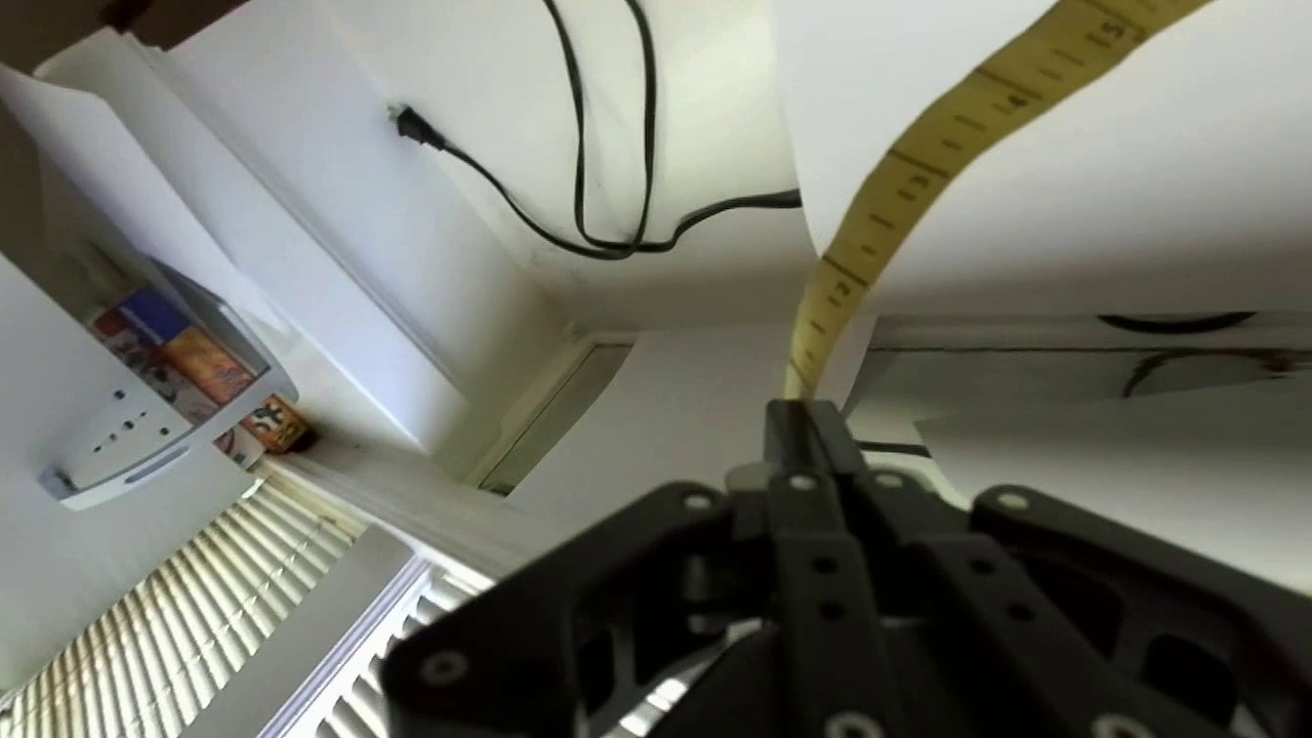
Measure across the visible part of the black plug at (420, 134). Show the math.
Real size ≈ 5.9 cm
Edges: (390, 107), (438, 150)
Size in pixels = √((438 − 390)² + (150 − 107)²) = 64 px
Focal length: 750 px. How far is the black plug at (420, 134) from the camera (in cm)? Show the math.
Distance from the camera = focal length × real size ÷ size in pixels = 750 × 5.9 ÷ 64 = 69.1 cm
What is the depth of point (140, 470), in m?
0.764
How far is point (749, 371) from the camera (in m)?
0.591
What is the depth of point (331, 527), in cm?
86.2
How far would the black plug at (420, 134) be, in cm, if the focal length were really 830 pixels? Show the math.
Distance from the camera = focal length × real size ÷ size in pixels = 830 × 5.9 ÷ 64 = 76.5 cm
